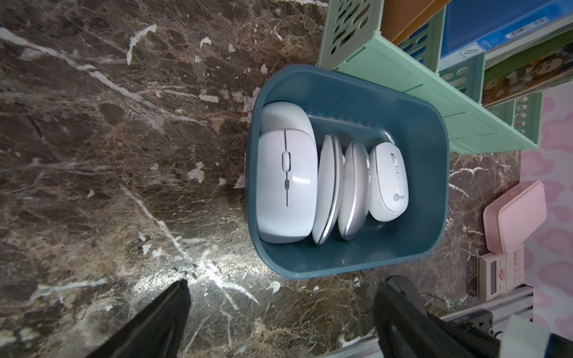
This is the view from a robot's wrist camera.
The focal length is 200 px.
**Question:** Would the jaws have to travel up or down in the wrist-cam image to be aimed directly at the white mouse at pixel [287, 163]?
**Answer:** up

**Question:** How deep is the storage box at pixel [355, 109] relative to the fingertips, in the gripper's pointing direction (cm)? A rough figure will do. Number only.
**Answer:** 18

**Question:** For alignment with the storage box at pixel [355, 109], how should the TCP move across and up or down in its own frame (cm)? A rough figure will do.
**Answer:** right by 9; up by 5

